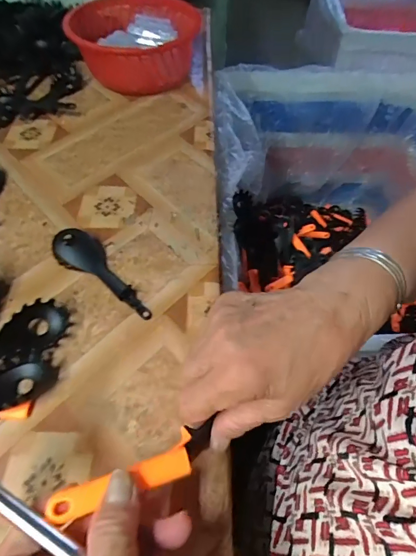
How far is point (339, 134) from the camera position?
3.783ft

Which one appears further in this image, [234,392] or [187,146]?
[187,146]

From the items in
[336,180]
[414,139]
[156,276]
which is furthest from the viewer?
[336,180]

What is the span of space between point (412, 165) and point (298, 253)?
2.065ft

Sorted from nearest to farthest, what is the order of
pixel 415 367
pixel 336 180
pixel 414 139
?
pixel 415 367
pixel 414 139
pixel 336 180

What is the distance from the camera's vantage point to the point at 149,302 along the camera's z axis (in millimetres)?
348

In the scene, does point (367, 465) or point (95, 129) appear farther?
point (95, 129)

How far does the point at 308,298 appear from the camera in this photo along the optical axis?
0.251 m

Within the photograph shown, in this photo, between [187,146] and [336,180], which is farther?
[336,180]

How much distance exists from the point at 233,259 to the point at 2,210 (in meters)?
0.373

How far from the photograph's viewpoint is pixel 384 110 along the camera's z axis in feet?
3.654

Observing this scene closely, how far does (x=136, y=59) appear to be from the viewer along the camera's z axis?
19.02 inches

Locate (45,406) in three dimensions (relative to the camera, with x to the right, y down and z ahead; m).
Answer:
(-0.120, 0.095, 0.292)

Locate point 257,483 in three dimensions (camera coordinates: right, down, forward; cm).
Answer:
(4.6, 19.2, 36.8)

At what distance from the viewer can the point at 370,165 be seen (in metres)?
1.256

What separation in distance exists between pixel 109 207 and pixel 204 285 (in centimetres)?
14.4

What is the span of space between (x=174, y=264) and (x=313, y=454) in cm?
19.9

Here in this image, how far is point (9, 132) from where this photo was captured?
492 mm

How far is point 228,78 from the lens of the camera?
103.2cm

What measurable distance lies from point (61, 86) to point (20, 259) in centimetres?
31.1

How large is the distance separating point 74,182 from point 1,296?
0.517 ft

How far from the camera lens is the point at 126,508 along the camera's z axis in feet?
0.636

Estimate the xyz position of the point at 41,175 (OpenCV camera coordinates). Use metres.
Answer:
(-0.191, -0.118, 0.441)
